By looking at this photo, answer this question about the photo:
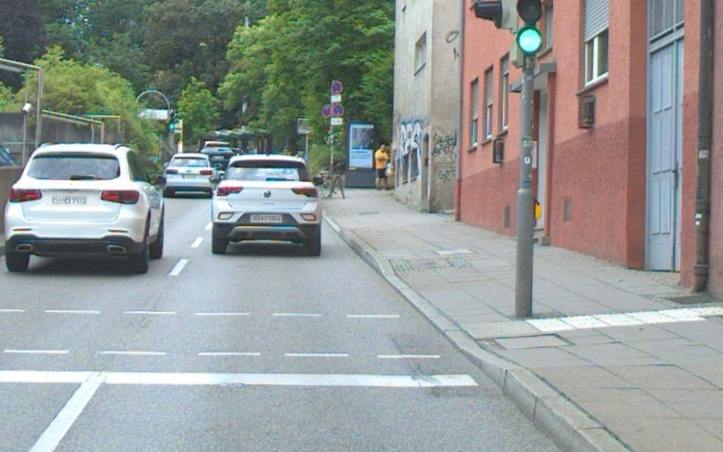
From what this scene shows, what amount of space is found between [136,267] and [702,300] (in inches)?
306

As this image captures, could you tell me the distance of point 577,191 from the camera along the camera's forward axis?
21.0 meters

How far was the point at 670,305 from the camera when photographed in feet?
45.0

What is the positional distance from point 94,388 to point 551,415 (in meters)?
3.03

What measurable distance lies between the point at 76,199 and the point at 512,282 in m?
5.47

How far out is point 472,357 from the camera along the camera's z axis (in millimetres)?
11534

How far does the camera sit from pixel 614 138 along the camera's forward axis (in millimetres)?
18917

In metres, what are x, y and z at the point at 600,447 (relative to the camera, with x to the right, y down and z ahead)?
(1.16, 1.03, 7.31)

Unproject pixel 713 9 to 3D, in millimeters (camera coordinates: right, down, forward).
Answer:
(3483, -2043, 14711)

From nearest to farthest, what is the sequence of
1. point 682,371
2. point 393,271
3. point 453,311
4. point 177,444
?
point 177,444 < point 682,371 < point 453,311 < point 393,271

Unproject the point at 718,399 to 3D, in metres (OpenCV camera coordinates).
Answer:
(2.06, 0.95, 8.67)

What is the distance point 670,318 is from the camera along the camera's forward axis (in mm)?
12704

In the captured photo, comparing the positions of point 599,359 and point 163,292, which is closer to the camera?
point 599,359

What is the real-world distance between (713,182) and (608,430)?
24.7 ft

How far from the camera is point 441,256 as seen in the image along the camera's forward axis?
2060 cm

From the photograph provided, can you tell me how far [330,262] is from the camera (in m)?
21.8

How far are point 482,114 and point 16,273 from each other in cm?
1356

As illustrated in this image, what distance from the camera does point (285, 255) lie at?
76.3 ft

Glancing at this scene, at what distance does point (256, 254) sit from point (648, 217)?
728cm

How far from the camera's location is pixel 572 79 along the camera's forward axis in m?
21.5

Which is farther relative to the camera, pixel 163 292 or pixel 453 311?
pixel 163 292

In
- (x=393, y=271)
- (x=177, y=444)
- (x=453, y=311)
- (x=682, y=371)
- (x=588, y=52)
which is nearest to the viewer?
(x=177, y=444)
